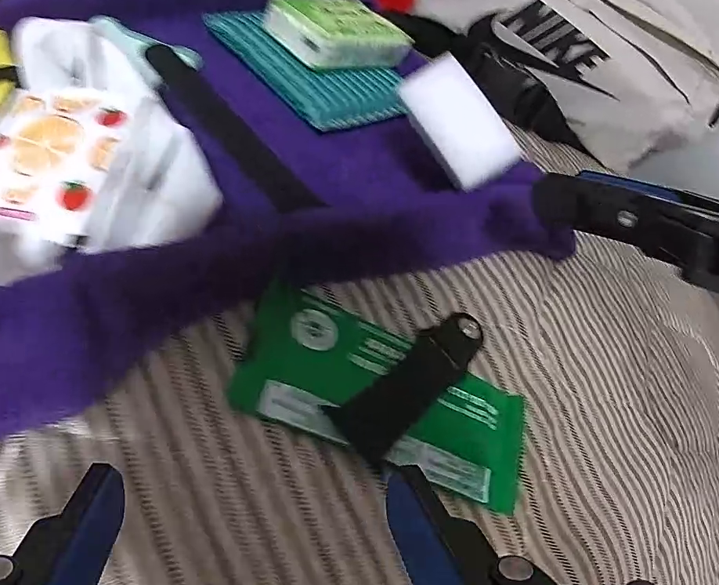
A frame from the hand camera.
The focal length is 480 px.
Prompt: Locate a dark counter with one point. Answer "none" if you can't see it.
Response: none

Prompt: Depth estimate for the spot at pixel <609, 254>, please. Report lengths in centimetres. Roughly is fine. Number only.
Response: 33

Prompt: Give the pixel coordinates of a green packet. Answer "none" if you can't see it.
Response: <326, 368>

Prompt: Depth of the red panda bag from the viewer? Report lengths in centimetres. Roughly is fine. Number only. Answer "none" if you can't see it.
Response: none

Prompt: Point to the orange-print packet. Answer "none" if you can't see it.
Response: <45, 158>

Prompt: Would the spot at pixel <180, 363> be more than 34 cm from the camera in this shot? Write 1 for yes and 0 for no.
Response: 0

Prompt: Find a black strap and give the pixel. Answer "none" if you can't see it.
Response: <230, 132>

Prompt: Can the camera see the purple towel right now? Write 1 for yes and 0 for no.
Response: 1

